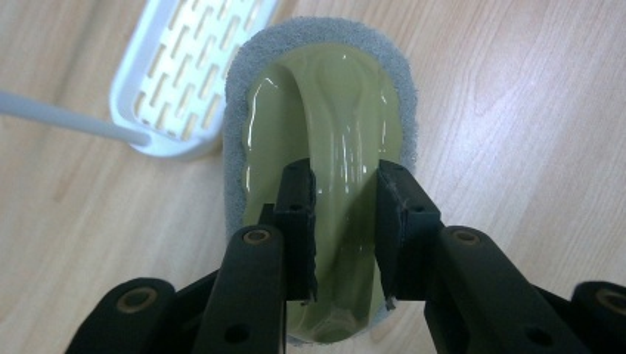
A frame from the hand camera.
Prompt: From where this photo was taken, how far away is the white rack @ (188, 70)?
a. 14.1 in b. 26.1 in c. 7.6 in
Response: c.

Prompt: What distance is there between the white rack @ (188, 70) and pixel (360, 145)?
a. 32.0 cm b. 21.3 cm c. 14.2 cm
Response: c.

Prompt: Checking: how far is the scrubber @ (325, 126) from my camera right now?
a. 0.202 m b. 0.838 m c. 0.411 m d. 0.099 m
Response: d.

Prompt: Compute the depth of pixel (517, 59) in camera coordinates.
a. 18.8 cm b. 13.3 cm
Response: a.

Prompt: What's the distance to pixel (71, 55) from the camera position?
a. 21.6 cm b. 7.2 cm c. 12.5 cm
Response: a.

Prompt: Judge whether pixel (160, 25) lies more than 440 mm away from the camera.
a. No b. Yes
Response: a.

